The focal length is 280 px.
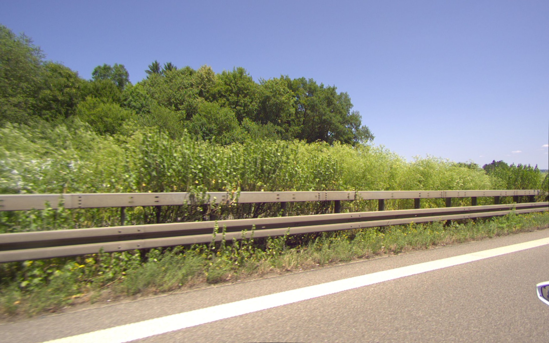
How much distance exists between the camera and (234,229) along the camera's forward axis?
14.5 ft

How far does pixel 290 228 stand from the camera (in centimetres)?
487

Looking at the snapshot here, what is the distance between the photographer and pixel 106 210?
4.24 metres

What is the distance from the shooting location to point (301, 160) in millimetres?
5830

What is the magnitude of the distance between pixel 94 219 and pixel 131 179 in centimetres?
111

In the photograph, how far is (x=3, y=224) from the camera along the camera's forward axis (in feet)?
12.7

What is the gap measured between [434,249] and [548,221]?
665 centimetres

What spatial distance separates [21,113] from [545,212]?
43.8m

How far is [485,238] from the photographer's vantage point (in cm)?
680

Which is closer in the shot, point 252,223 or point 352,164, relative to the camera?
point 252,223

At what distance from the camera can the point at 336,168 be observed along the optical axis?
5.78m

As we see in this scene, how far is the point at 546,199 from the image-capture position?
1016 centimetres

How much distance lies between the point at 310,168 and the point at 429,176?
451 centimetres

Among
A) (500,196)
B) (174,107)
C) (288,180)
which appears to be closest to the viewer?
(288,180)

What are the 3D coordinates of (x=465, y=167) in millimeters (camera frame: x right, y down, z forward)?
(6145, -201, 9181)

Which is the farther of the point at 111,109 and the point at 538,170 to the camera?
the point at 111,109

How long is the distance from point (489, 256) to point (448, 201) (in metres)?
3.04

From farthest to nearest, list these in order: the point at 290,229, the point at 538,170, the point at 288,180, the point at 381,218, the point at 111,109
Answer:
the point at 111,109 → the point at 538,170 → the point at 381,218 → the point at 288,180 → the point at 290,229

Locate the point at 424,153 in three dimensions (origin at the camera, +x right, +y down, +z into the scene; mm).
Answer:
(4378, -574, 8315)

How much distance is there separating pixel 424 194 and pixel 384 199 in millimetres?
946

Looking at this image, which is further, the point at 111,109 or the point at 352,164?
the point at 111,109

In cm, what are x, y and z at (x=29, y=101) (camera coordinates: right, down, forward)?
(-2789, -785, 3170)

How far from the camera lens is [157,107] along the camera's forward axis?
29654 millimetres
